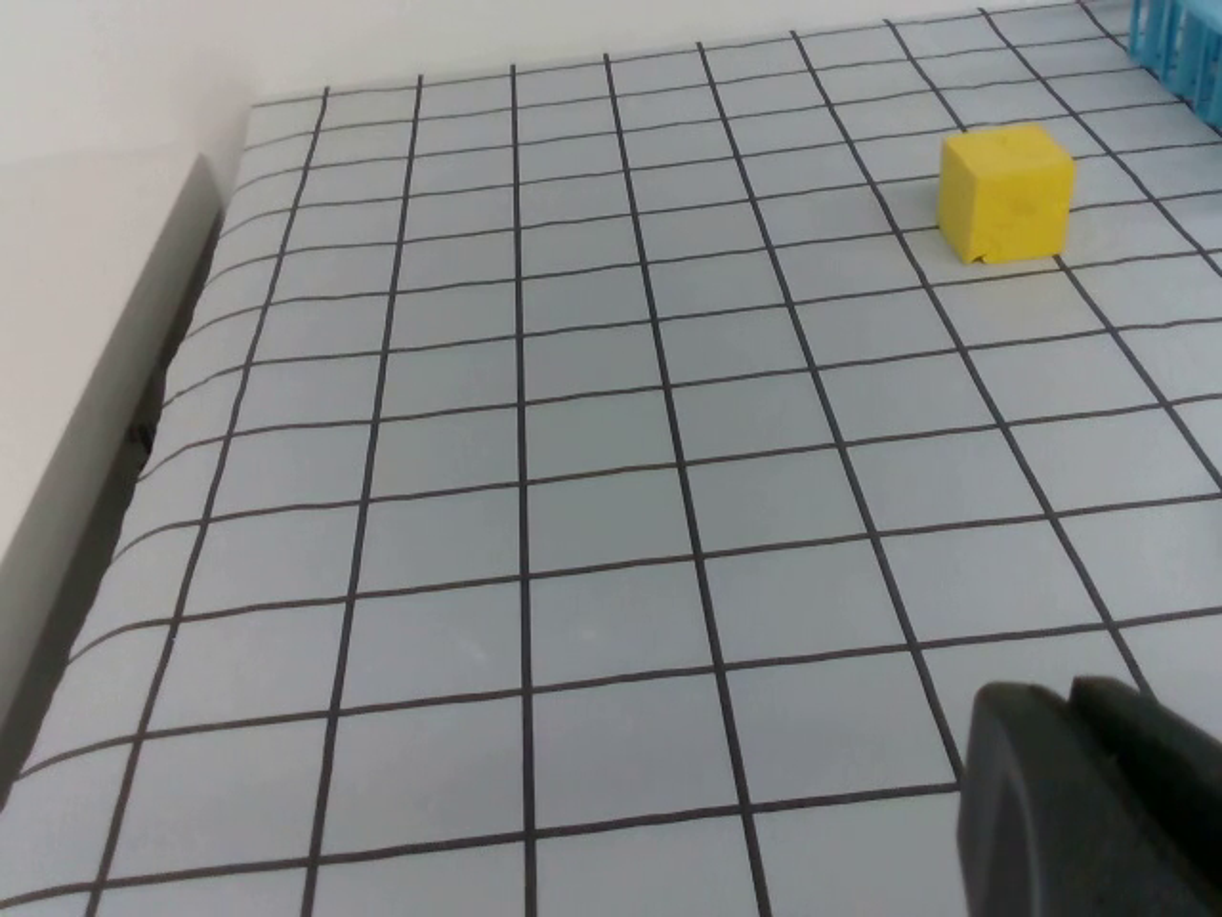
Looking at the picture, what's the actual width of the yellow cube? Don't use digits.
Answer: forty-eight millimetres
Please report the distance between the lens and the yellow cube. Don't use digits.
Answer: four hundred twenty-three millimetres
